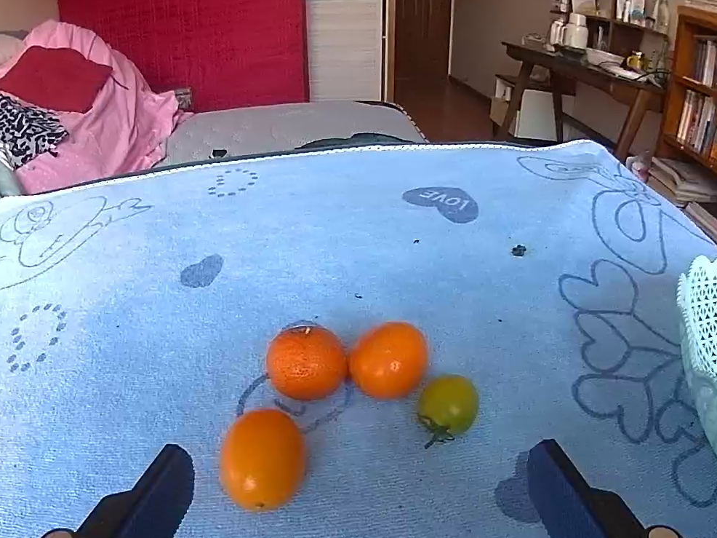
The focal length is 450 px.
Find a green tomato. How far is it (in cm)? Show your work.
Position in the image: (446, 405)
Endpoints: (416, 418), (478, 394)
Span in pixels = √((478 − 416)² + (418 − 394)²) = 66 px
True span ≈ 3.0 cm
Distance = focal length × true span / span in pixels = 450 × 3.0 / 66 = 20.5 cm
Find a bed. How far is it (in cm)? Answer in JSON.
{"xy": [267, 126], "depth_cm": 174.2}
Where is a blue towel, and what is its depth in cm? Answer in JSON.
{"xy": [219, 250], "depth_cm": 32.4}
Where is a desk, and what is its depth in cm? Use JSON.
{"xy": [583, 68], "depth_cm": 152.0}
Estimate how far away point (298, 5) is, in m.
2.339
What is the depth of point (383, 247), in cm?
32.7
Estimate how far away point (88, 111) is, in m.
1.235
